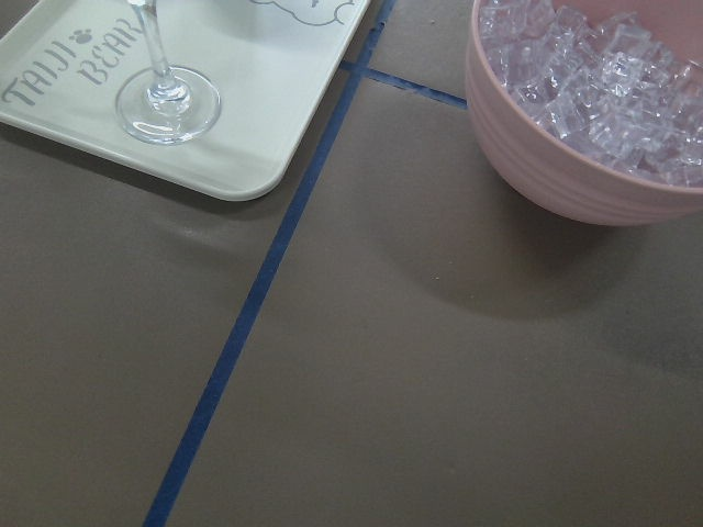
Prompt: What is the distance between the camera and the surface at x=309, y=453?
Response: 26.9 centimeters

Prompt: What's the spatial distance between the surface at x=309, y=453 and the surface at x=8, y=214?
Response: 23.0 centimeters

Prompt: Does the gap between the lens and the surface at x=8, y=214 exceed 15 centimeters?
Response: yep

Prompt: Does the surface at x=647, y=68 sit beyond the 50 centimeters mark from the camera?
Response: nope

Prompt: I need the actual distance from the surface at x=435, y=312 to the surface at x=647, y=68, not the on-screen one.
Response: 21.8 centimeters

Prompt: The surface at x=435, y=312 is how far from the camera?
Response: 31.3 centimeters

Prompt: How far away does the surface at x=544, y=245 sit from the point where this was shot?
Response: 34.3 centimeters

